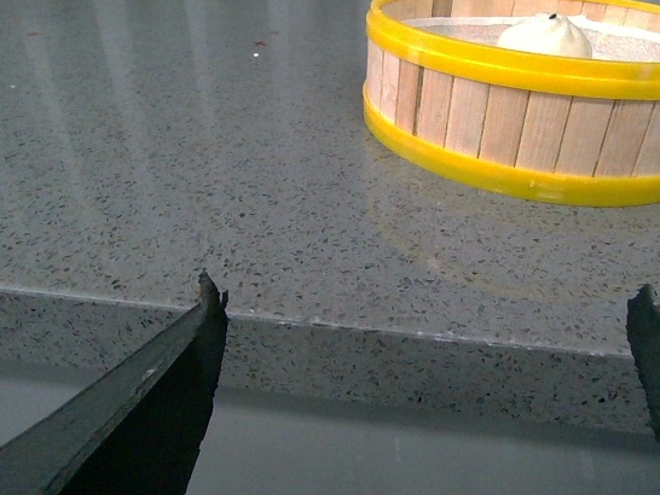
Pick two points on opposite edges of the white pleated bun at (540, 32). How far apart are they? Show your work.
Physical size ≈ 4.6 cm
Edge pixels: (506, 29), (586, 38)
Apparent size = √((586 - 506)² + (38 - 29)²) = 81 px
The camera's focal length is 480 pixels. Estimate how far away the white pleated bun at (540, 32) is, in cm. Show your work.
Depth = focal length · physical size / apparent size = 480 · 4.6 / 81 = 27.3 cm
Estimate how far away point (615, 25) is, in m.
0.355
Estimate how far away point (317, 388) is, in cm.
17.3
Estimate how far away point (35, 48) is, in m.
0.414
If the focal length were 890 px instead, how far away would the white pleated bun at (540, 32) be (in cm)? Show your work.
Depth = focal length · physical size / apparent size = 890 · 4.6 / 81 = 50.5 cm
